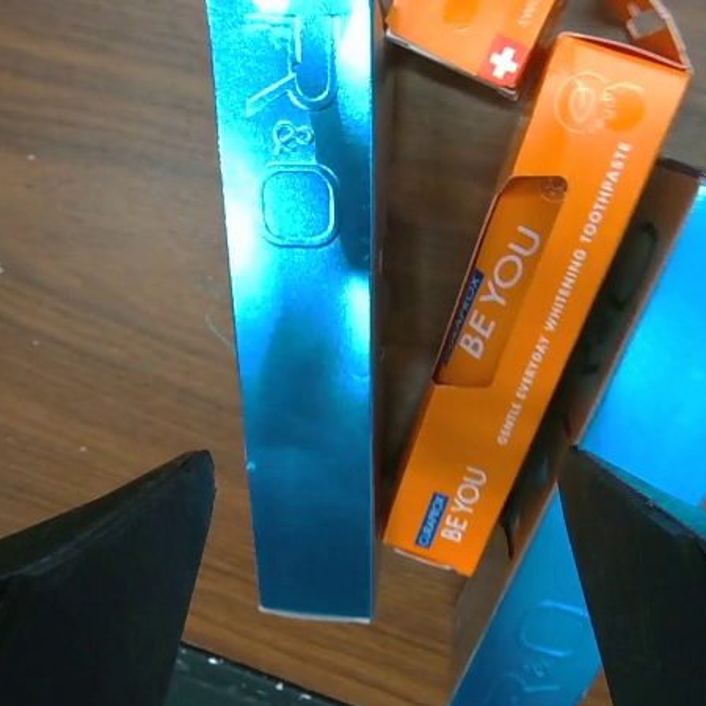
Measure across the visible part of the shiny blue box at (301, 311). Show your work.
Physical size ~ 3.9 cm
Edge pixels: (232, 311), (372, 311)
Size in pixels = 372 - 232 = 140 px
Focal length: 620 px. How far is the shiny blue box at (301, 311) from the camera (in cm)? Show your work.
Distance from the camera = focal length * physical size / size in pixels = 620 * 3.9 / 140 = 17.3 cm
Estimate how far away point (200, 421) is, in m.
0.245
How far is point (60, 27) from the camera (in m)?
0.195
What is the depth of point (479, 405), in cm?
18.2
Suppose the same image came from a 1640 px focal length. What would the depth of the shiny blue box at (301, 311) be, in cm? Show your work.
Distance from the camera = focal length * physical size / size in pixels = 1640 * 3.9 / 140 = 45.7 cm
